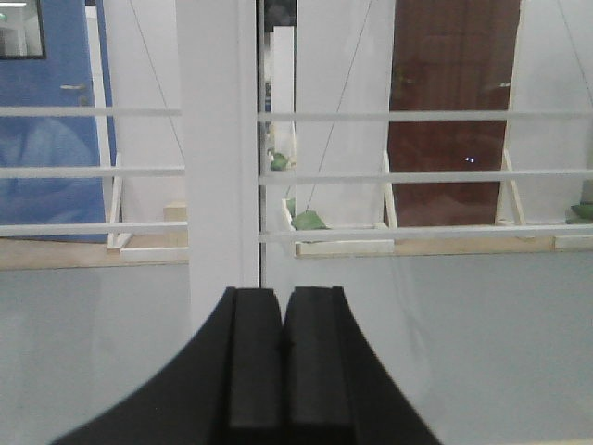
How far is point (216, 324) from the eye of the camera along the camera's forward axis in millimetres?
97

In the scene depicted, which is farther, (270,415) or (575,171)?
(575,171)

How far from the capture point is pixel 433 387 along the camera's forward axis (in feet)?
1.972

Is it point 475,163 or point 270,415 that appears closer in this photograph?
point 270,415

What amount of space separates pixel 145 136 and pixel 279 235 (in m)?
0.185

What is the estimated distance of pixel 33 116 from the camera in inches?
18.97

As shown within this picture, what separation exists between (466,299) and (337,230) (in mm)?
187

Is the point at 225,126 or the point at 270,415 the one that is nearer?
the point at 270,415

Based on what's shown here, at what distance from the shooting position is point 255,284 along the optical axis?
1.663ft

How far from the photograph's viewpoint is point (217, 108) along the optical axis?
46.0cm

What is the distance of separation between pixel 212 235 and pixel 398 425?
1.399 feet

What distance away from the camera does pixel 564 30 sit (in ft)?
1.657

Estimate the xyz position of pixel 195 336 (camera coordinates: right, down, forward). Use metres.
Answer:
(-0.019, 0.027, 0.095)

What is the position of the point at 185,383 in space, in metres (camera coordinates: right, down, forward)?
(-0.018, 0.031, 0.081)

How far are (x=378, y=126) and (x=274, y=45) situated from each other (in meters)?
0.139

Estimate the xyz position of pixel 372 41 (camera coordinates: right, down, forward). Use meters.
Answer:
(0.087, -0.166, 0.471)

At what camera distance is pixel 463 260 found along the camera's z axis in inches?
21.42

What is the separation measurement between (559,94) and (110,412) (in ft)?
1.875

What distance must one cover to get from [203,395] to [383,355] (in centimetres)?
54.7

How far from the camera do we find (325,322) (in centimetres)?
9.7

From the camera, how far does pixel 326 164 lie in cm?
50.3
